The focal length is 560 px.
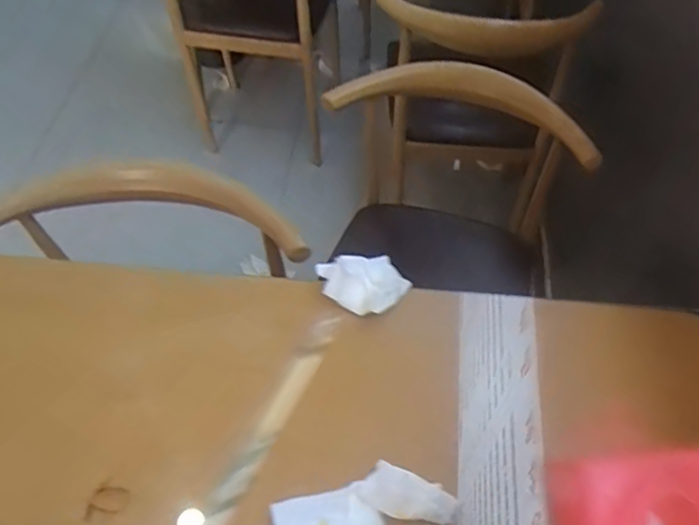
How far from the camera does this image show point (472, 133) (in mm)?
1395

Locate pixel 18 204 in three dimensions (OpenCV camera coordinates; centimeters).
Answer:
(-45.5, -6.9, 87.5)

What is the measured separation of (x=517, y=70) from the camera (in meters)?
1.34

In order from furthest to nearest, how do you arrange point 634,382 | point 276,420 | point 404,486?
1. point 634,382
2. point 404,486
3. point 276,420

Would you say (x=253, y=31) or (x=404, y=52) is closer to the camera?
(x=404, y=52)

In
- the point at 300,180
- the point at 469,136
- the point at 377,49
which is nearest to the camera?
the point at 469,136

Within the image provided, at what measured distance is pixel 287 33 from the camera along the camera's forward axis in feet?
5.22

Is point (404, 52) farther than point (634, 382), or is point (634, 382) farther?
point (404, 52)

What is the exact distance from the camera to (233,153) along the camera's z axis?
1904 mm

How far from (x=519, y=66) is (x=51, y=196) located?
0.99 metres

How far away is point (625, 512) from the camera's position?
0.972ft

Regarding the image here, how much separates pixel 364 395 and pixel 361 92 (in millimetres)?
511

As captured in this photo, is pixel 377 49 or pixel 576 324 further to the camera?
pixel 377 49

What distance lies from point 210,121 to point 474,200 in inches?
33.43

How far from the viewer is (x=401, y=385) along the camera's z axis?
0.98m

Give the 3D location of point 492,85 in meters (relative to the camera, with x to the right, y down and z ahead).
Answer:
(0.236, -0.277, 0.947)

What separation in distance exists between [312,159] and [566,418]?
1.32 meters

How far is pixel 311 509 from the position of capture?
0.53m

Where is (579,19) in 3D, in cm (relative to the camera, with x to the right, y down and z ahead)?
(45.8, -46.5, 114.8)

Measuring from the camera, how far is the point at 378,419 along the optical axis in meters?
0.98

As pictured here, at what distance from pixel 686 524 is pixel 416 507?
0.27 meters

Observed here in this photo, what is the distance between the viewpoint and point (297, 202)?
1793 mm

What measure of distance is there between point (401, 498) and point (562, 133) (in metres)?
0.67
